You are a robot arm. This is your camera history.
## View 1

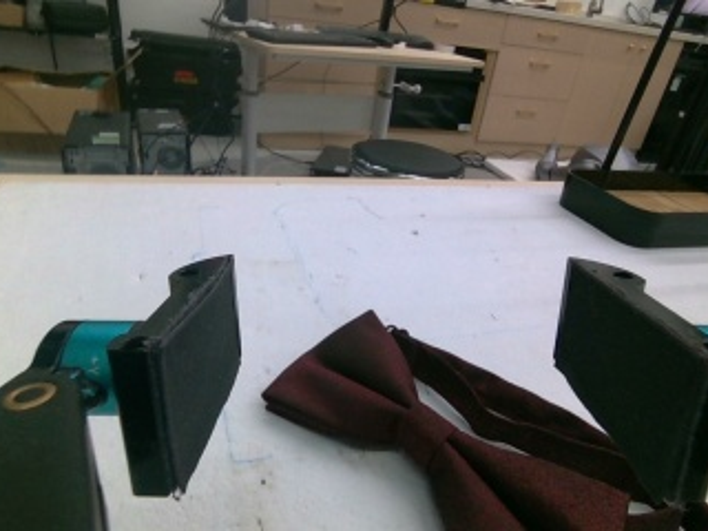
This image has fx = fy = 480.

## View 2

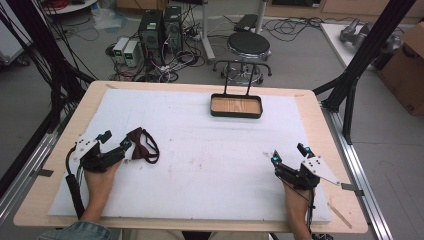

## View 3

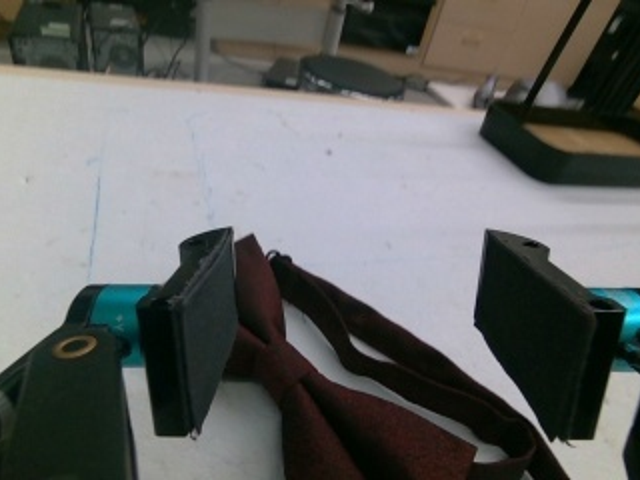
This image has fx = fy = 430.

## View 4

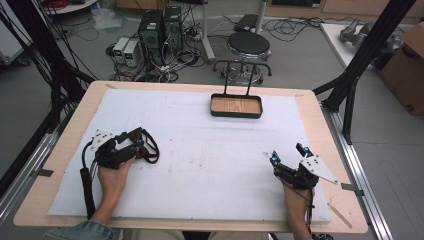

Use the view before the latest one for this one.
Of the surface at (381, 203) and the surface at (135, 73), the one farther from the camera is the surface at (135, 73).
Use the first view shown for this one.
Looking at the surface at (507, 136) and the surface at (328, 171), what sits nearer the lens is the surface at (328, 171).
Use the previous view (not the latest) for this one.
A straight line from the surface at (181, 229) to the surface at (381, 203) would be 0.12 m long.
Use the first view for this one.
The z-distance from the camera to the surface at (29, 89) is 1.92 m.
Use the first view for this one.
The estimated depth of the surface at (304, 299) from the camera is 0.25 m.
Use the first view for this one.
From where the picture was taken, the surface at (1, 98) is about 1.93 m away.
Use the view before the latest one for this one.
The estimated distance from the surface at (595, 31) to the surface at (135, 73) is 3.11 m.
